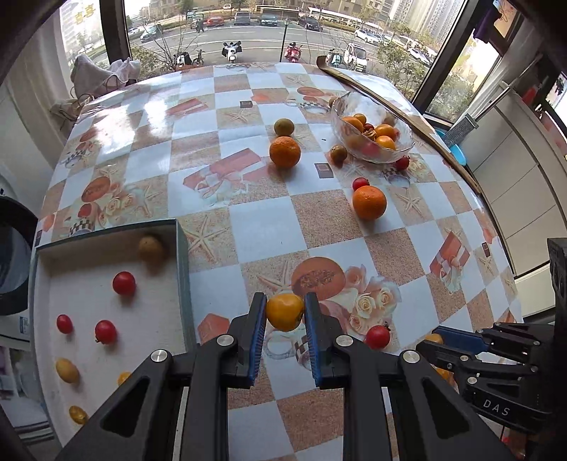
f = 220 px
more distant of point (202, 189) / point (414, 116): point (414, 116)
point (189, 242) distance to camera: 19.6 cm
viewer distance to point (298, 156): 23.4 cm
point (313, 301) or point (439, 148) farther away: point (439, 148)
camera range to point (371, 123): 30.0 cm
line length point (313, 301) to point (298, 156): 18.1 cm
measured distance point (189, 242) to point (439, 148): 45.5 cm
